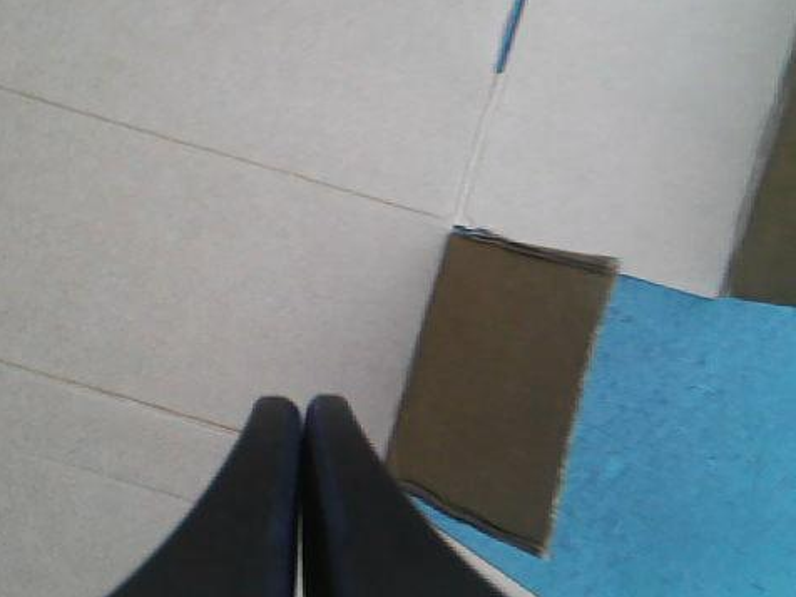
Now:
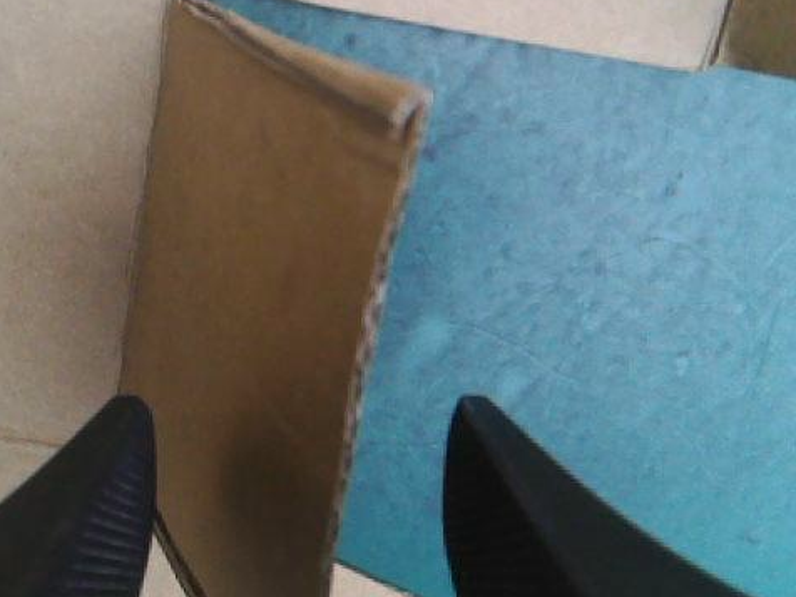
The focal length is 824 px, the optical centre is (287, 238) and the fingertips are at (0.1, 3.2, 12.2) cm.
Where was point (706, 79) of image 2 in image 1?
[720, 303]
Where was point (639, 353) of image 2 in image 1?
[687, 454]
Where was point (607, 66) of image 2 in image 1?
[668, 291]
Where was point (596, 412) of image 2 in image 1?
[662, 489]
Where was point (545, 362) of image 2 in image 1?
[633, 454]
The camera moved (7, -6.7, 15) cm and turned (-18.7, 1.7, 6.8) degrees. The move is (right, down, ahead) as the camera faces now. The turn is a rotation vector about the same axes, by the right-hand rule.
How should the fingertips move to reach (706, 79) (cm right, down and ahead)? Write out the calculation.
In image 1: (720, 303)
Lens distortion: small
With the camera's turn undone = (720, 303) rotated by (18.7, -1.7, -6.8) degrees = (693, -21)
Shift in y = -21 - 79 = -100 px
Pixels from centre = -21 - 238 = -259 px
Depth = (focal length * move down - pixels from centre * move ahead) / shift = (824 * (-6.7) - (-259) * 15) / (-100) = (-5520.8 - (-3885)) / (-100) = -1635.8 / (-100) = 16.4 cm
Right of the camera = (x - centre x) * depth / focal length = (706 - 287) * 16.4 / 824 = 8.3 cm
Down from the camera = (y - centre y) * depth / focal length = (79 - 238) * 16.4 / 824 = -3.2 cm
From the fingertips = (right, down, depth) - fingertips = (8.3, -3.2, 16.4) - (0.1, 3.2, 12.2) = (8.2, -6.4, 4.2) cm
Between the fingers? no
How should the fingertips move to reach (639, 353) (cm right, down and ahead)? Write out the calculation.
In image 1: (687, 454)
Lens distortion: small
With the camera's turn undone = (687, 454) rotated by (18.7, -1.7, -6.8) degrees = (655, 134)
Shift in y = 134 - 353 = -219 px
Pixels from centre = 134 - 238 = -104 px
Depth = (focal length * move down - pixels from centre * move ahead) / shift = (824 * (-6.7) - (-104) * 15) / (-219) = (-5520.8 - (-1560)) / (-219) = -3960.8 / (-219) = 18.1 cm
Right of the camera = (x - centre x) * depth / focal length = (639 - 287) * 18.1 / 824 = 7.7 cm
Down from the camera = (y - centre y) * depth / focal length = (353 - 238) * 18.1 / 824 = 2.5 cm
From the fingertips = (right, down, depth) - fingertips = (7.7, 2.5, 18.1) - (0.1, 3.2, 12.2) = (7.6, -0.7, 5.9) cm
Between the fingers? no
